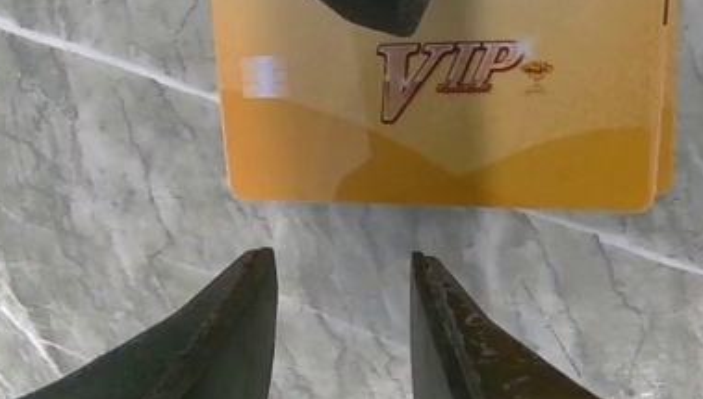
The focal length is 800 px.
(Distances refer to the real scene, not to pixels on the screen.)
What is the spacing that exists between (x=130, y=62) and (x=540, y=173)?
96 millimetres

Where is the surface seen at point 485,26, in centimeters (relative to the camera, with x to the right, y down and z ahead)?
(2.5, -3.2, 14.6)

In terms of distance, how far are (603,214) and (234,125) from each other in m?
0.077

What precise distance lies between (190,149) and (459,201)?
6.5 cm

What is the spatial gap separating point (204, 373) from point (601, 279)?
0.099 meters

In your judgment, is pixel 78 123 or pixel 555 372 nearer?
pixel 555 372

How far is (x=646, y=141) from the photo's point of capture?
0.143 metres

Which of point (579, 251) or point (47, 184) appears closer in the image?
point (579, 251)

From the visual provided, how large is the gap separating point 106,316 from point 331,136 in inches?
3.33

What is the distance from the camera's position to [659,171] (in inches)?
5.74

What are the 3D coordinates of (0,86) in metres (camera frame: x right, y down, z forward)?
(-0.086, -0.028, 0.197)

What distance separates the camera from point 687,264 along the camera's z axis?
0.511 feet

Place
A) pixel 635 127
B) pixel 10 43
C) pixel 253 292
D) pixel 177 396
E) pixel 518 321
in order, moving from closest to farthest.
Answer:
pixel 177 396 → pixel 253 292 → pixel 635 127 → pixel 518 321 → pixel 10 43

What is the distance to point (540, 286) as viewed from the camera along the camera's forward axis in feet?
0.547

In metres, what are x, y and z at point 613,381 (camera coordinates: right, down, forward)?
(0.055, 0.038, 0.167)

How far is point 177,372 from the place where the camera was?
0.293 ft

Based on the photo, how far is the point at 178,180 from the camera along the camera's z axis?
0.188 meters

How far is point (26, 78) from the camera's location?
19.4 centimetres

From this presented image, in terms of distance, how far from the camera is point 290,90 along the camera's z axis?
16.2 cm

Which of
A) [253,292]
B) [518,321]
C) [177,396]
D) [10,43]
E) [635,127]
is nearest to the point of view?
[177,396]

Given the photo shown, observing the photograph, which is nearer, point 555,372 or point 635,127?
point 555,372

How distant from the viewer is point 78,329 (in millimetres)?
211

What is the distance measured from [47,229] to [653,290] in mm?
145
